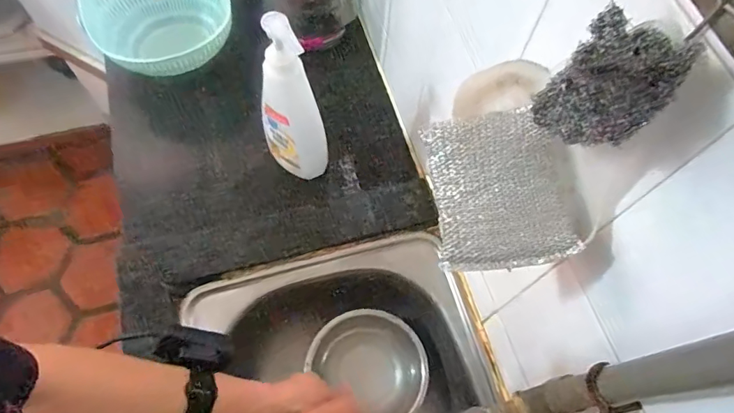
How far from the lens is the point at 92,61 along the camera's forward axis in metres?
1.266

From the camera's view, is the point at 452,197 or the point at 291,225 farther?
the point at 291,225

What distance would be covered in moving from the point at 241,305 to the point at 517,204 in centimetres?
45.5

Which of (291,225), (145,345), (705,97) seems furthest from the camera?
(291,225)

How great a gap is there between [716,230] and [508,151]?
0.132m

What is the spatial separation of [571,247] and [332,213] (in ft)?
1.409

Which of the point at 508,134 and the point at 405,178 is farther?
the point at 405,178

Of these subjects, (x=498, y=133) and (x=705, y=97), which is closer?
(x=705, y=97)

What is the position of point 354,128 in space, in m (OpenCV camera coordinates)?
(-0.020, -0.129, 0.788)

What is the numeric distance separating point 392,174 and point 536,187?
0.420 m

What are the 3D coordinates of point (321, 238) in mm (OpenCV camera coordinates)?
(-66, 47, 692)

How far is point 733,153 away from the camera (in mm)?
231

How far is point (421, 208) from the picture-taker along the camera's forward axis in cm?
71.0

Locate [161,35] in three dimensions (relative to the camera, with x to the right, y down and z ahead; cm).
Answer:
(-37.4, -31.1, 87.4)

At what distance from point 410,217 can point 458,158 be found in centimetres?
36.0

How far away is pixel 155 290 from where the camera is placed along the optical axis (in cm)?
64.5

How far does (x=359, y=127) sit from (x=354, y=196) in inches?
5.12

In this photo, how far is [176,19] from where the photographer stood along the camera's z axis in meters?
0.863

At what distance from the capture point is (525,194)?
13.05 inches

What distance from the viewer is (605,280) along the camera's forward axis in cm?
35.0

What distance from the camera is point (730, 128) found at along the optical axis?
0.227 metres

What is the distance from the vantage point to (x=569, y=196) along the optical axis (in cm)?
34.9

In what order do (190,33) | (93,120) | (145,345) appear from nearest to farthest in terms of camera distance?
1. (145,345)
2. (190,33)
3. (93,120)
